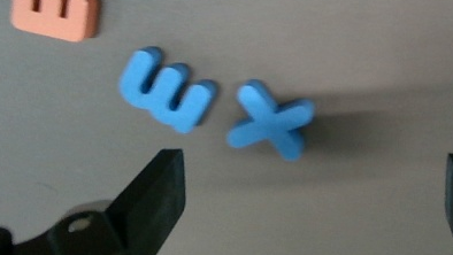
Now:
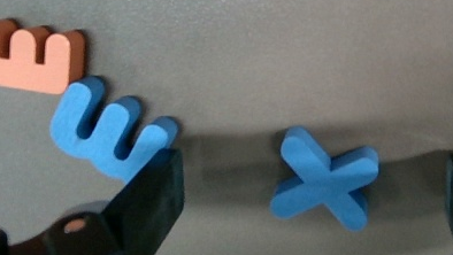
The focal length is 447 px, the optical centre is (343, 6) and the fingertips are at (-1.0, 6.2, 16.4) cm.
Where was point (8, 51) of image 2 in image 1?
[38, 6]
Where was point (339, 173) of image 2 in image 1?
[281, 116]
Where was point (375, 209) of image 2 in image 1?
[308, 147]
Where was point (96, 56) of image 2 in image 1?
[104, 14]
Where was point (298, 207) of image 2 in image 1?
[248, 139]
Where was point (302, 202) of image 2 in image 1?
[252, 136]
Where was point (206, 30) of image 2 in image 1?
[190, 0]
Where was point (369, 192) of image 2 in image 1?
[305, 132]
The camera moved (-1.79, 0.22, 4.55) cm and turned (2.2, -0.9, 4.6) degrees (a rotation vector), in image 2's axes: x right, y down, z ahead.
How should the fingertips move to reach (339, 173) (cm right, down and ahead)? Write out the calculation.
Match in image 1: (281, 116)
Lens distortion: small
Corrected for the turn = (281, 116) rotated by (-2.2, 0.9, -4.6) degrees = (297, 139)
Disparity in x = 297 - 339 = -42 px
Pixels from centre = 297 - 343 = -46 px
Depth = (focal length × move right - pixels from centre × move ahead) / disparity = (447 × (-1.79) - (-46) × 4.55) / (-42) = (-800.13 - (-209.3)) / (-42) = -590.83 / (-42) = 14.1 cm
Right of the camera = (x - centre x) × depth / focal length = (339 - 343) × 14.1 / 447 = -0.1 cm
Down from the camera = (y - centre y) × depth / focal length = (173 - 6) × 14.1 / 447 = 5.3 cm
Offset = (right, down, depth) - fingertips = (-0.1, 5.3, 14.1) - (-1.0, 6.2, 16.4) = (0.9, -0.9, -2.3) cm
Is that point where the fingertips would close? maybe
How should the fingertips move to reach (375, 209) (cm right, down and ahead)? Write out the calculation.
Match in image 1: (308, 147)
Lens distortion: small
Corrected for the turn = (308, 147) rotated by (-2.2, 0.9, -4.6) degrees = (327, 168)
Disparity in x = 327 - 375 = -48 px
Pixels from centre = 327 - 343 = -16 px
Depth = (focal length × move right - pixels from centre × move ahead) / disparity = (447 × (-1.79) - (-16) × 4.55) / (-48) = (-800.13 - (-72.8)) / (-48) = -727.33 / (-48) = 15.2 cm
Right of the camera = (x - centre x) × depth / focal length = (375 - 343) × 15.2 / 447 = 1.1 cm
Down from the camera = (y - centre y) × depth / focal length = (209 - 6) × 15.2 / 447 = 6.9 cm
Offset = (right, down, depth) - fingertips = (1.1, 6.9, 15.2) - (-1.0, 6.2, 16.4) = (2.1, 0.7, -1.2) cm
Is that point where the fingertips would close? maybe
